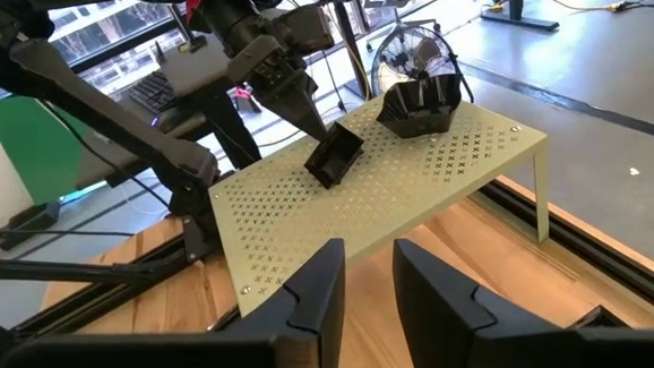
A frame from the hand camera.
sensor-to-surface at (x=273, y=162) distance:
18.5 in
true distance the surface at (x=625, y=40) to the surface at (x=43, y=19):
115.4 in
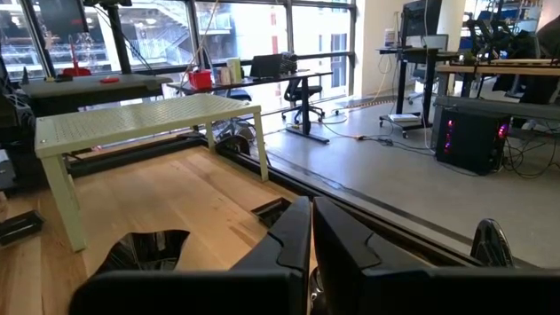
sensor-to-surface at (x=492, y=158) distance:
92.5 in
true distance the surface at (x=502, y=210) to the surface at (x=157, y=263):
89.2 in
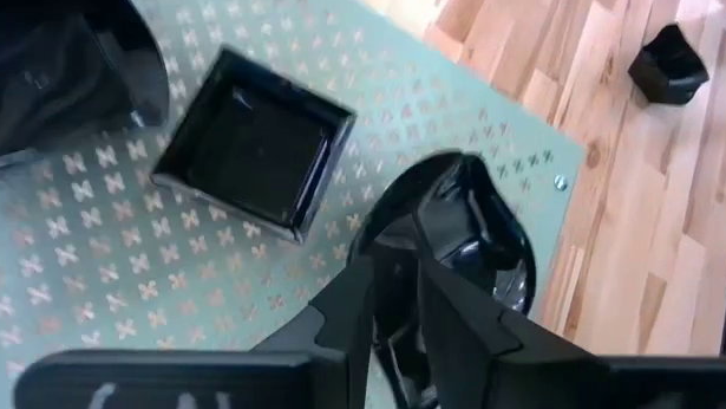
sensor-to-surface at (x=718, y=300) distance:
18.2 in
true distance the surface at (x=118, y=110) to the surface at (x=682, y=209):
23.3 in
